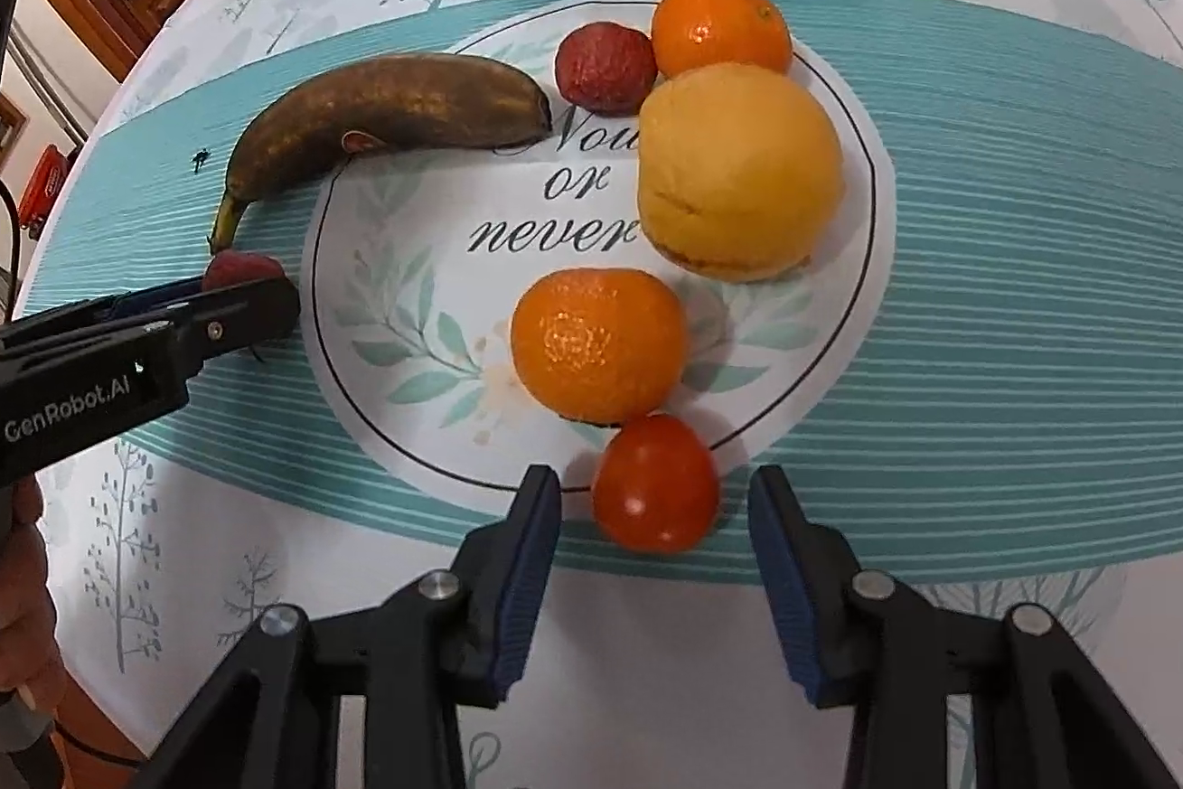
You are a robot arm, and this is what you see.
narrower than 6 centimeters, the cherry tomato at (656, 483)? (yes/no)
yes
